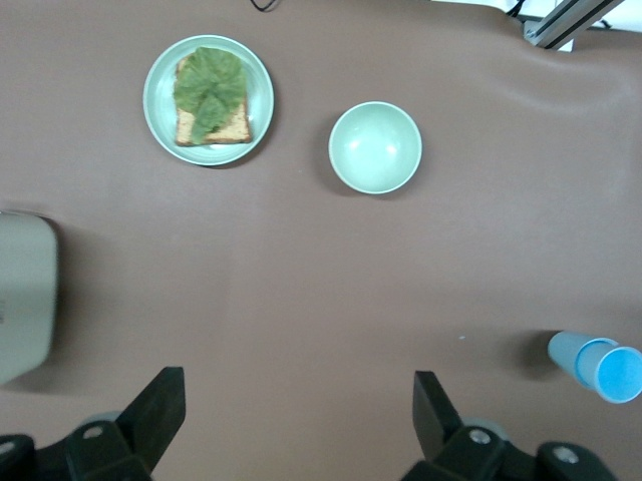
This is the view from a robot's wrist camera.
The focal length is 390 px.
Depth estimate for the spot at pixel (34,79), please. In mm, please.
611 mm
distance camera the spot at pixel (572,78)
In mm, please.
621 mm
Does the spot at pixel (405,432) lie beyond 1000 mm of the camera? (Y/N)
N
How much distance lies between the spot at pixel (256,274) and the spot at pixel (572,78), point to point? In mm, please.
599 mm
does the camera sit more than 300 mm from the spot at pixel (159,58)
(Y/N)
Y
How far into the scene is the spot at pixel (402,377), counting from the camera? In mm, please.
638 mm
